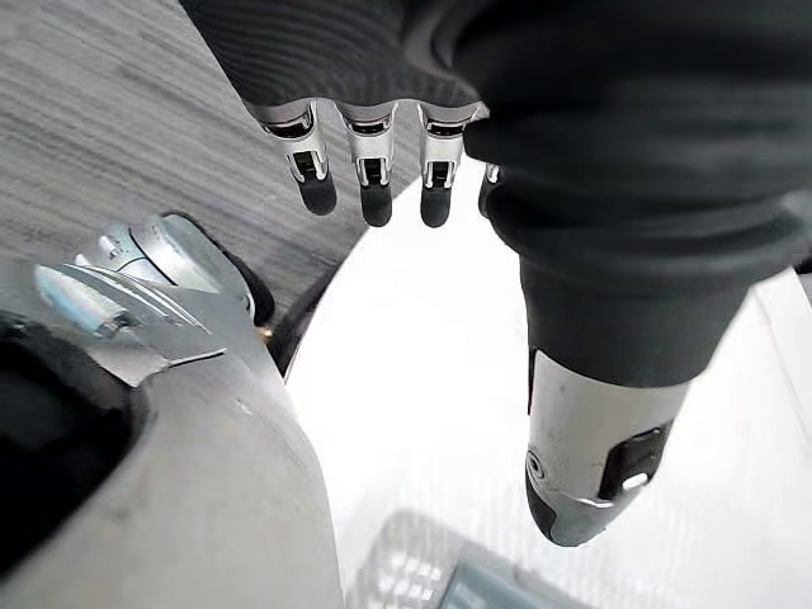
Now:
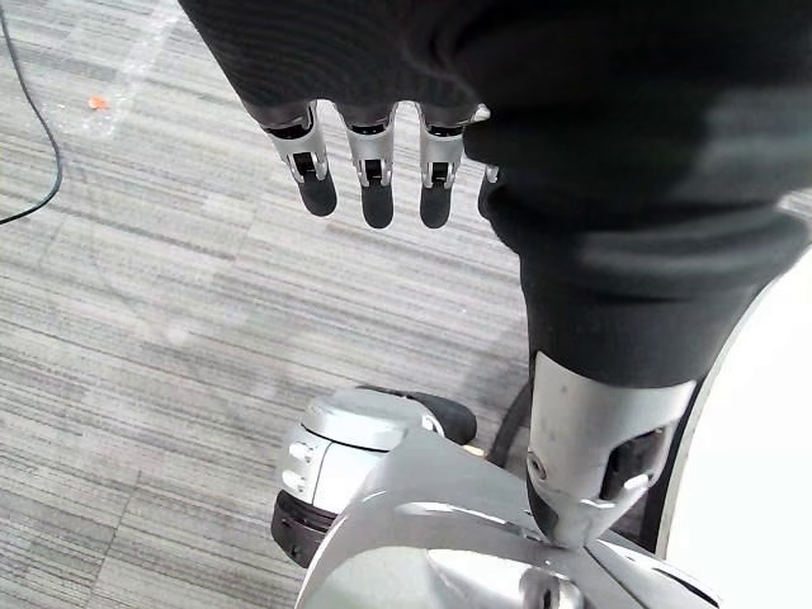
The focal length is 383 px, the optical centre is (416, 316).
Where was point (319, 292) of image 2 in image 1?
[104, 135]
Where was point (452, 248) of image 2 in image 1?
hidden
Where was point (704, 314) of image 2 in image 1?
on the gripper
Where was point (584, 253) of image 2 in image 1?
on the gripper
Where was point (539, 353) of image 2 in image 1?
on the gripper
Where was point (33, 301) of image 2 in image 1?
out of view
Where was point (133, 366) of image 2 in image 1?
out of view
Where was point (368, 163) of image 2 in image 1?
on the gripper
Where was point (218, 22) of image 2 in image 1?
on the gripper
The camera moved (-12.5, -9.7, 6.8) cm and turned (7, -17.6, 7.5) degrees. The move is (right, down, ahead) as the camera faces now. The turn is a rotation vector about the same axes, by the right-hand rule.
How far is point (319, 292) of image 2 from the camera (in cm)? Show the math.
Match in image 1: (104, 135)
Lens distortion: small
Without the rotation = (104, 135) rotated by (-7, 17.6, -7.5) degrees = (259, 241)
Shift in x = 259 − 319 = -60 px
Pixels from centre = 259 − 416 = -157 px
Depth = (focal length × move right − pixels from centre × move ahead) ÷ shift = (383 × (-12.5) − (-157) × 6.8) ÷ (-60) = (-4787.5 − (-1067.6)) ÷ (-60) = -3719.9 ÷ (-60) = 62.0 cm
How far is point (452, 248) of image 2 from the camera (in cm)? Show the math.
Match in image 1: hidden, so can't triangulate
Estimated depth ≈ 65.5 cm
